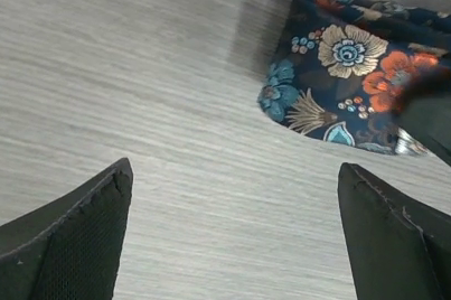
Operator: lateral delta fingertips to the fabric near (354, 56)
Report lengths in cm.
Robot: Maybe 4.4 centimeters right.
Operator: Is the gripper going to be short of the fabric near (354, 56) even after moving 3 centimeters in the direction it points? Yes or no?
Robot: Yes
